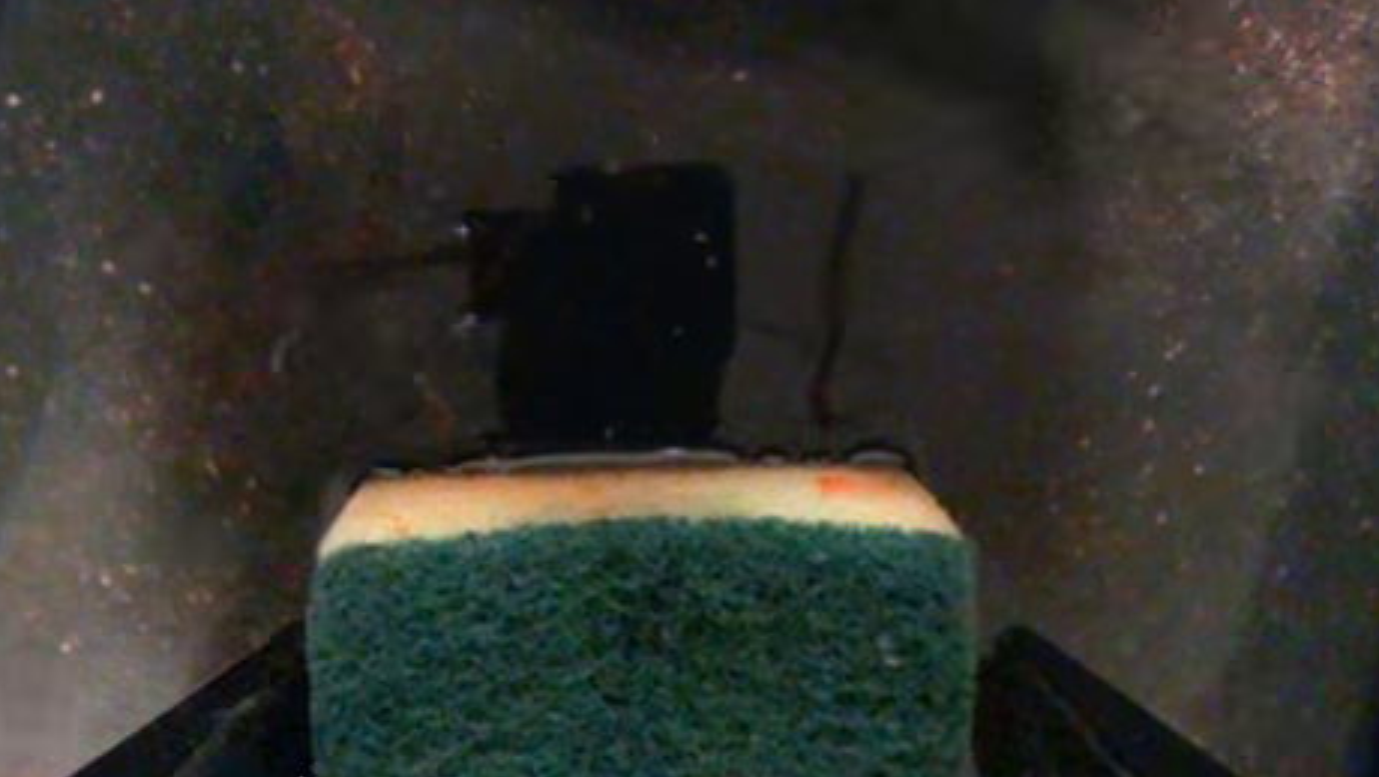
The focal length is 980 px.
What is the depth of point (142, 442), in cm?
10.2
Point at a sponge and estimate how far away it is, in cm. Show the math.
Pixel: (643, 655)
Edges: (313, 673), (972, 667)
Size in pixels = √((972 - 313)² + (673 - 667)²) = 659 px
Physical size ≈ 5.3 cm
Distance = focal length · physical size / size in pixels = 980 · 5.3 / 659 = 7.9 cm
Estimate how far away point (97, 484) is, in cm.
10.2
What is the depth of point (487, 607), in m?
0.076
